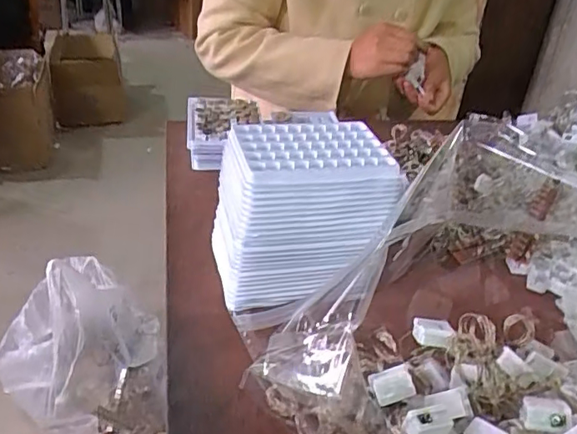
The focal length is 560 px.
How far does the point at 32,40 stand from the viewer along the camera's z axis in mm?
2374

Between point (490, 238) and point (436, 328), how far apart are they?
20.0cm

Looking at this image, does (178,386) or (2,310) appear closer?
(178,386)

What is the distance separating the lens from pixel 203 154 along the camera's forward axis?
2.199ft

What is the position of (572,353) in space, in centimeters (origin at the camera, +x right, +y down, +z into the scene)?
(20.4, 9.8, 40.0)

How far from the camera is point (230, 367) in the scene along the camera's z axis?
16.52 inches

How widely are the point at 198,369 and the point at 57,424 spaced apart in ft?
2.67

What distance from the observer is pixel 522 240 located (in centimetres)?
56.8

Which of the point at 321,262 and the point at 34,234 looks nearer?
the point at 321,262

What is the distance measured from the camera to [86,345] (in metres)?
1.08

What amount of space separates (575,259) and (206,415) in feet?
1.32

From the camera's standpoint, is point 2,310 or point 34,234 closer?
point 2,310

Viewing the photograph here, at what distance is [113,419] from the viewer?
3.442 feet

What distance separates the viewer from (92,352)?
1.07m

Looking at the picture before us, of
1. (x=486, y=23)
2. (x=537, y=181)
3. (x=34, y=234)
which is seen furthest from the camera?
(x=34, y=234)

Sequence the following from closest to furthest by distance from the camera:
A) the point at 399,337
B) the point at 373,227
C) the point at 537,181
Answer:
the point at 399,337, the point at 373,227, the point at 537,181

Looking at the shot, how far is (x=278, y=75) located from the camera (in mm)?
921

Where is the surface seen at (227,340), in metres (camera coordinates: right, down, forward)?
(-0.048, 0.098, 0.440)

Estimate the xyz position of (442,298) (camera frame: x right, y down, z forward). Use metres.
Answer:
(0.119, 0.063, 0.432)

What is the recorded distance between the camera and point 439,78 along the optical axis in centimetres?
89.3

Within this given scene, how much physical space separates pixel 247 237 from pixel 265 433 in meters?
0.14

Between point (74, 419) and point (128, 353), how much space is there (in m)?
0.15

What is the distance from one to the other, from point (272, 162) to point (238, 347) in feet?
0.48
